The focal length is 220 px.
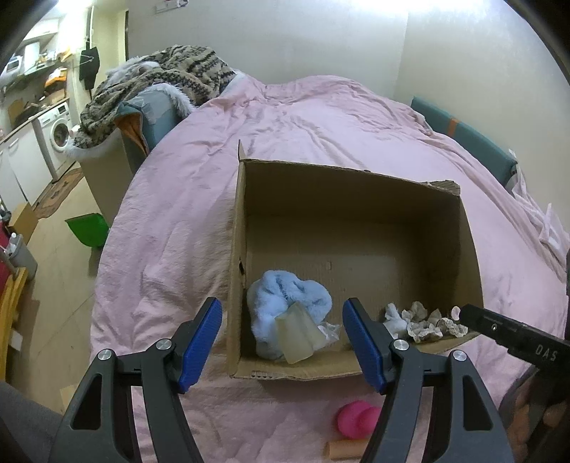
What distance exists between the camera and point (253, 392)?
0.18 metres

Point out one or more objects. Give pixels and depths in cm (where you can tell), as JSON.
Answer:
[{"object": "fluffy blue cloth", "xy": [285, 303], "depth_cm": 20.1}, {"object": "striped knit blanket", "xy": [188, 70]}, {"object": "washer", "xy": [57, 135]}]

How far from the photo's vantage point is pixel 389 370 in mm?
62

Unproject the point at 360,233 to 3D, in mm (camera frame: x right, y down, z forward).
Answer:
(110, -12, 294)

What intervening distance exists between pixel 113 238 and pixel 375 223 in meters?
0.40

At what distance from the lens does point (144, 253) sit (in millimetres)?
271

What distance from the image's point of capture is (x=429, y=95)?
108.6cm

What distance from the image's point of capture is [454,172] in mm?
647

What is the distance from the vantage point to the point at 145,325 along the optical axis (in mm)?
224

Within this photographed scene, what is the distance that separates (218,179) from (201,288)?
238 millimetres

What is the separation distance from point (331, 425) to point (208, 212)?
0.35 metres

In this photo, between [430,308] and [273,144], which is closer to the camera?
[430,308]

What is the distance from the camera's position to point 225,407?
167 millimetres

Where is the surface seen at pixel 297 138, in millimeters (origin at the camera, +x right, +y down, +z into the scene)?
(52, -348, 678)

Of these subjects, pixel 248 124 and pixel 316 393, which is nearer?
pixel 316 393

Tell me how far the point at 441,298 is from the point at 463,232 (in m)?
0.10

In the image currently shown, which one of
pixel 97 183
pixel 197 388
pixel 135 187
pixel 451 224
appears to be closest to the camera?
pixel 197 388

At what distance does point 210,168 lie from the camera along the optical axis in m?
0.43
